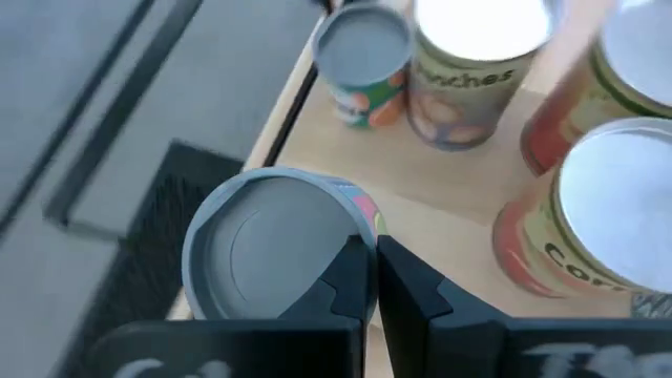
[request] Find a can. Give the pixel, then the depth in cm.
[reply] (267, 252), 12.0 cm
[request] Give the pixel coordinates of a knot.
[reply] not in view
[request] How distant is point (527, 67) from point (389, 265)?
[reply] ~13.4 cm
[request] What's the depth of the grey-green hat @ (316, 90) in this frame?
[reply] not in view
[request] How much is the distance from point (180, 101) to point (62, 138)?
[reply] ~54.1 cm
